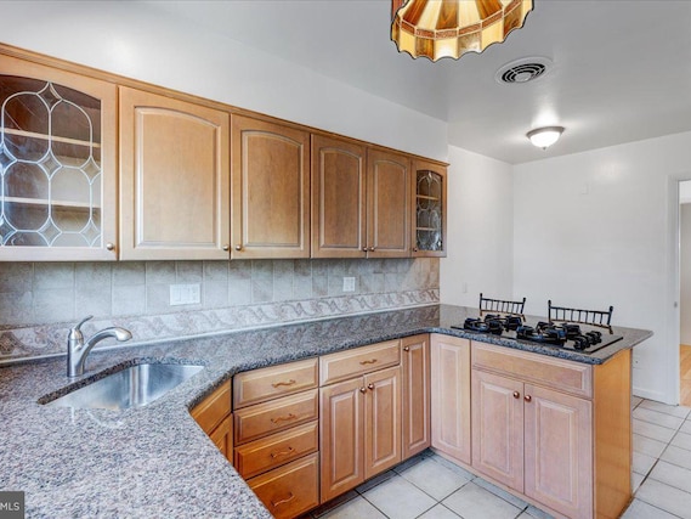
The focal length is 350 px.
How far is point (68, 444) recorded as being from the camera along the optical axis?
0.82 metres

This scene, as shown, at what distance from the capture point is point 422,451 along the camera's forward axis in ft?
7.57

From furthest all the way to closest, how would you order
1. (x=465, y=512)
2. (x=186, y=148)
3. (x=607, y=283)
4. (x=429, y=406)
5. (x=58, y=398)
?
(x=607, y=283) → (x=429, y=406) → (x=465, y=512) → (x=186, y=148) → (x=58, y=398)

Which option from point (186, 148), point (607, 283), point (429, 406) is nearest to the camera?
point (186, 148)

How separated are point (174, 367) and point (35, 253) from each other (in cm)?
68

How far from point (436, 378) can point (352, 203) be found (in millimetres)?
1248

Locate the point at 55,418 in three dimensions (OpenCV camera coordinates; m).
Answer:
(-0.81, 0.45, 0.94)

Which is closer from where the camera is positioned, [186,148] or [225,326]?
[186,148]

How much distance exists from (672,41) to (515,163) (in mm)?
2456

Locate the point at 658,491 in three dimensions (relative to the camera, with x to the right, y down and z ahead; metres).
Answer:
(1.83, 1.36, 2.14)

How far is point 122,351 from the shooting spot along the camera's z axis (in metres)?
1.57

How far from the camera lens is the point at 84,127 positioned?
4.34 ft

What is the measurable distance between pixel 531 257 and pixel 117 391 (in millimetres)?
4259

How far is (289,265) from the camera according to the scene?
2264 mm

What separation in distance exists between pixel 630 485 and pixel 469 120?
264 centimetres

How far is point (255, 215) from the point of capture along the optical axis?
1.77 m

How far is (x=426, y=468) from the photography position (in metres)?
2.27

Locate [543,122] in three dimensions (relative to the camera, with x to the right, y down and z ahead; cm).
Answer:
(162, -113, 297)

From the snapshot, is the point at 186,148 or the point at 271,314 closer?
the point at 186,148

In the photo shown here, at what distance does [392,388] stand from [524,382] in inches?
27.7

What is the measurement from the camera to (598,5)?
1591 mm

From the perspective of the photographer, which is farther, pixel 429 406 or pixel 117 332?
pixel 429 406

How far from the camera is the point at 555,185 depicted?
406 centimetres
